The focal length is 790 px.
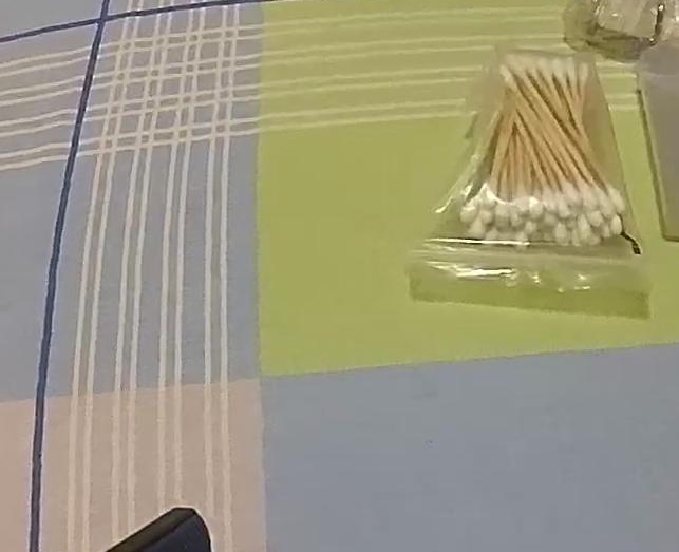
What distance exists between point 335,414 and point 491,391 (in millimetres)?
47

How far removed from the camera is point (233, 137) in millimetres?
285

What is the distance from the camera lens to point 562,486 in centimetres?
21.1

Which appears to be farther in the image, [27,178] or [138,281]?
[27,178]

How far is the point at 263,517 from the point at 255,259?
0.09m

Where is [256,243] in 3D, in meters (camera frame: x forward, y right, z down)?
(0.261, -0.028, -0.011)

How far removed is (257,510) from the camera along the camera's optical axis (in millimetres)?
215

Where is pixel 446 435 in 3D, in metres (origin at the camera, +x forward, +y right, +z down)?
(0.222, 0.030, 0.046)

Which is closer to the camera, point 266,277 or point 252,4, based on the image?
point 266,277

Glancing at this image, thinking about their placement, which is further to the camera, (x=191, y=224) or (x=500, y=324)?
(x=191, y=224)

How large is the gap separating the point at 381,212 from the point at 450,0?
0.11 metres

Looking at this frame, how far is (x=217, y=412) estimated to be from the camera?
0.758ft

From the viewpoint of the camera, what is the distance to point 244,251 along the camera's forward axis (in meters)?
0.26

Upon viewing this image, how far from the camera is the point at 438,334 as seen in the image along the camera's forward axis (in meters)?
0.24

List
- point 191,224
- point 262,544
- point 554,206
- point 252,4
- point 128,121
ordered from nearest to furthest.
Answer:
point 262,544 → point 554,206 → point 191,224 → point 128,121 → point 252,4

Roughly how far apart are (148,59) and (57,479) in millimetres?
171

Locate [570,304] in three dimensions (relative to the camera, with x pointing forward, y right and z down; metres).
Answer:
(0.241, 0.072, 0.009)

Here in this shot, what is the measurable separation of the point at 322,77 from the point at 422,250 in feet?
0.29

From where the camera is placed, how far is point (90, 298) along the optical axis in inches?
10.02

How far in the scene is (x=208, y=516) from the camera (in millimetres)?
215

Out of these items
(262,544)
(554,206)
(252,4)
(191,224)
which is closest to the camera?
(262,544)

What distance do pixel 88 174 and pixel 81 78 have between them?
0.171 ft

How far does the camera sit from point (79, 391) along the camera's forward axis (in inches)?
9.36
